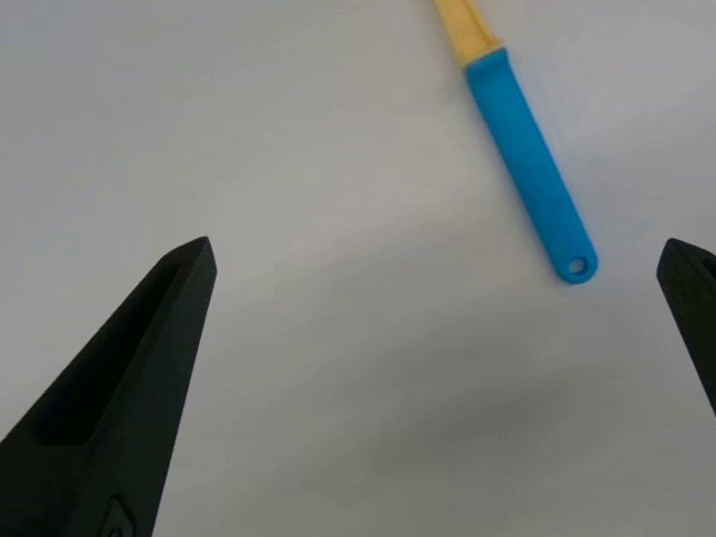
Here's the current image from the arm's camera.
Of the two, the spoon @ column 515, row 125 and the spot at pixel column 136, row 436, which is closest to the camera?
Pretty sure it's the spot at pixel column 136, row 436.
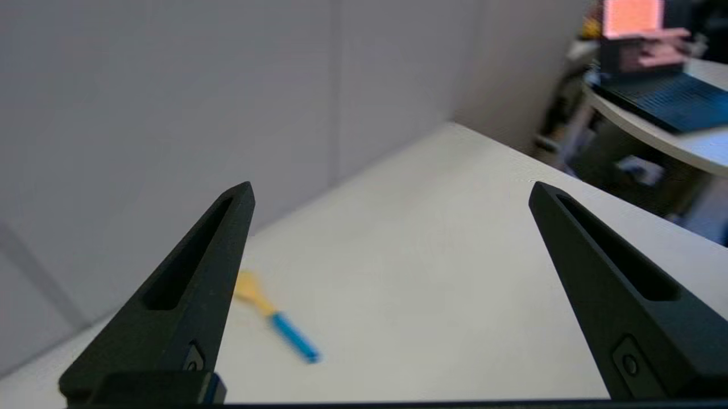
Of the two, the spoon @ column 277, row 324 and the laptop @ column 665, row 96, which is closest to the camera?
Pretty sure it's the spoon.
